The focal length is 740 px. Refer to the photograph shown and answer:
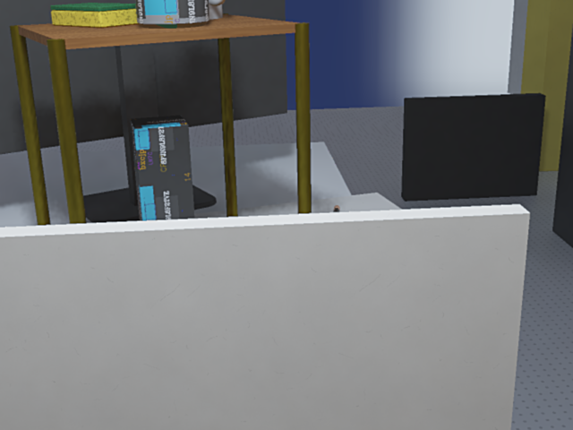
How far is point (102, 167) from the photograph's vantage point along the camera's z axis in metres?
1.55

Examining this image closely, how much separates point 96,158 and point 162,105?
418 millimetres

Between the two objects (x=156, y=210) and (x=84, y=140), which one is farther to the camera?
(x=84, y=140)

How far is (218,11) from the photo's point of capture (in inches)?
39.30

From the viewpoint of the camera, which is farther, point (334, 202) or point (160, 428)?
point (334, 202)

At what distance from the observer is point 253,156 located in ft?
5.28

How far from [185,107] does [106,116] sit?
142 mm

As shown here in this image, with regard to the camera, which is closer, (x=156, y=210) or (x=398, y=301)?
(x=398, y=301)

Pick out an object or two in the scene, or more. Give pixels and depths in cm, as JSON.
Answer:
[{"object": "sponge", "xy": [94, 14], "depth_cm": 88.8}, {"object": "box", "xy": [163, 167], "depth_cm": 94.5}]

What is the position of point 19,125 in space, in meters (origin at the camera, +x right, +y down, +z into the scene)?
(-0.417, -0.139, 1.152)

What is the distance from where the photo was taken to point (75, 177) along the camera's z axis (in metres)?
0.80

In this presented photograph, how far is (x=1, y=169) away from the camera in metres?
1.55

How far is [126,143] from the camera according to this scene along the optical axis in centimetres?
123.9

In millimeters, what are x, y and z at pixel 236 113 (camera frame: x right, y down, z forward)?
(-91, -186, 1351)

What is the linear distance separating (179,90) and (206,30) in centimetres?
45.1

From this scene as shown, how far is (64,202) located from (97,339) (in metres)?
0.84

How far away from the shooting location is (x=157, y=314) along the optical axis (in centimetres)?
53.8

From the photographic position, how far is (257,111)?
1.37 meters
